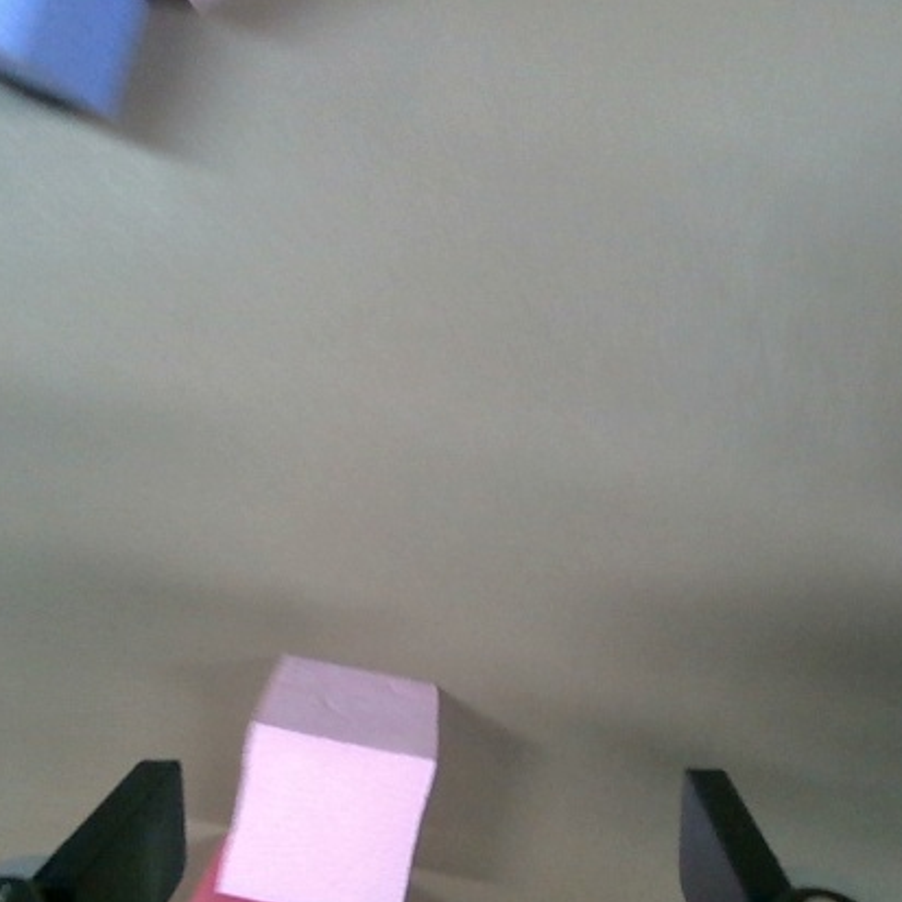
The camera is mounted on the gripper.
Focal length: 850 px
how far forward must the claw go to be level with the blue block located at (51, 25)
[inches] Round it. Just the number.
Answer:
4
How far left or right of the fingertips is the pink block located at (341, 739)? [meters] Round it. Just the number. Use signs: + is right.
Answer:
-0.04
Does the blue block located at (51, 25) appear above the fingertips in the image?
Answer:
Yes.
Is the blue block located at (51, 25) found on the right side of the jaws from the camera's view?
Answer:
No.
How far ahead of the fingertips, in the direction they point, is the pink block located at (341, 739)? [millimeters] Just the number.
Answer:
100
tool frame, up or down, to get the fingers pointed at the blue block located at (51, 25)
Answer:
up
